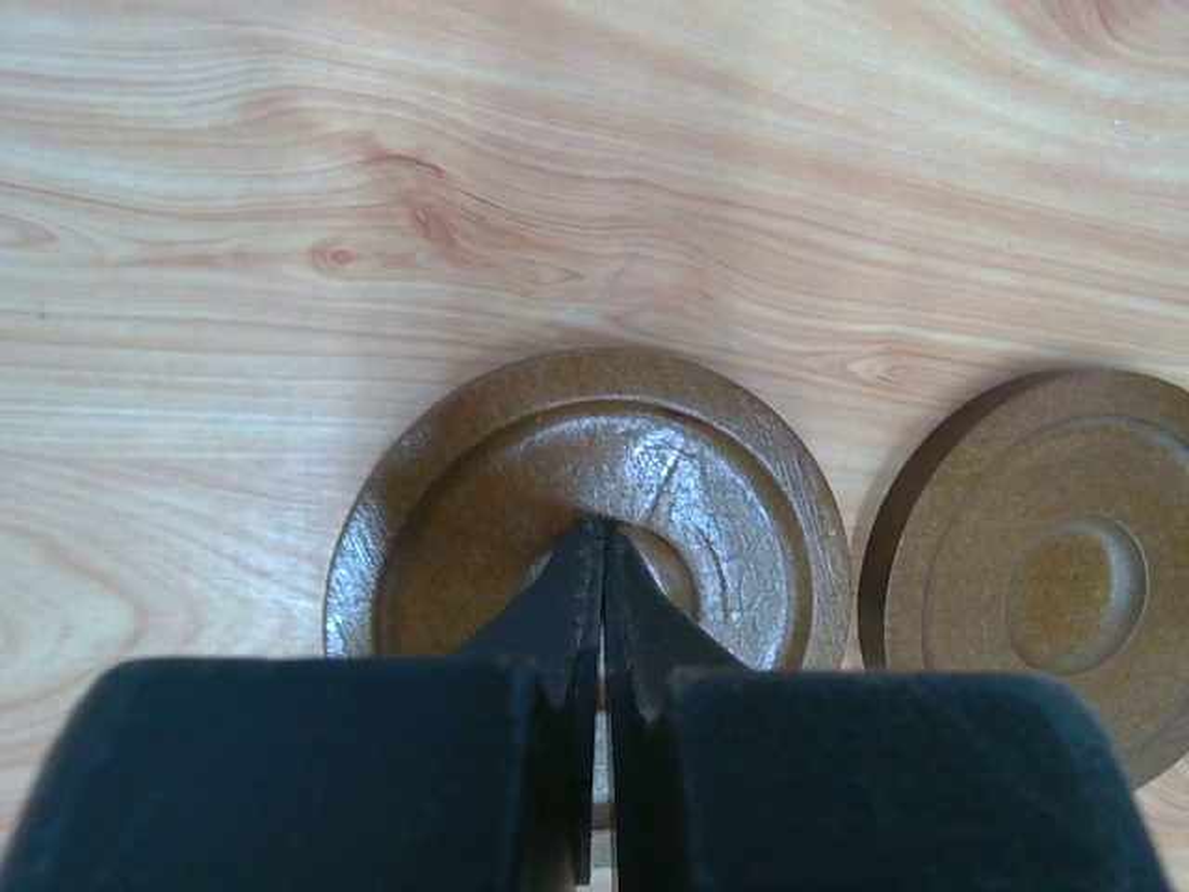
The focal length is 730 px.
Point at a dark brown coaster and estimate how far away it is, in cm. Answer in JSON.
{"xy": [638, 437], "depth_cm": 14.6}
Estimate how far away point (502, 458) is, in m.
0.141
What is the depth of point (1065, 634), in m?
0.176
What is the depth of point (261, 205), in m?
0.134
